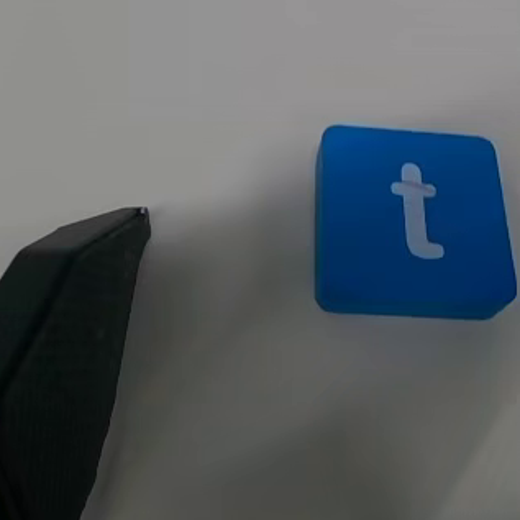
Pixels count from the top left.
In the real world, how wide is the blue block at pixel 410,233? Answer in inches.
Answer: Looks like 1.3 inches.
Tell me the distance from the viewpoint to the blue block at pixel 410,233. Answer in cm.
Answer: It's roughly 10.8 centimetres from the lens.
